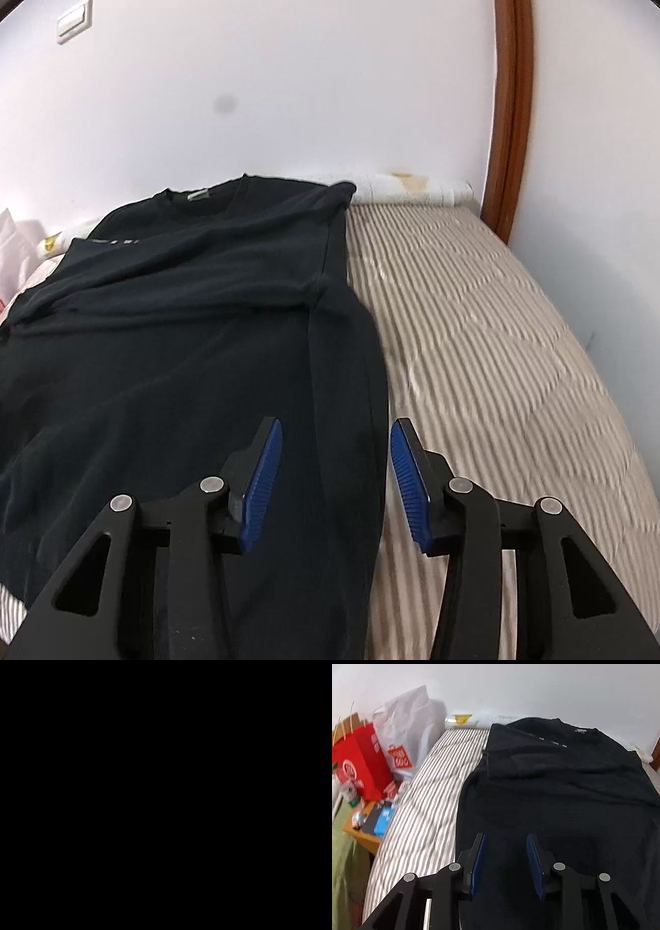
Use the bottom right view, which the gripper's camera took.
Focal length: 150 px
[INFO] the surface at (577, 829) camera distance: 205 mm
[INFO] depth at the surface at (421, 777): 288 mm
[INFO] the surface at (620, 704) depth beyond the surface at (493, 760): 66 mm
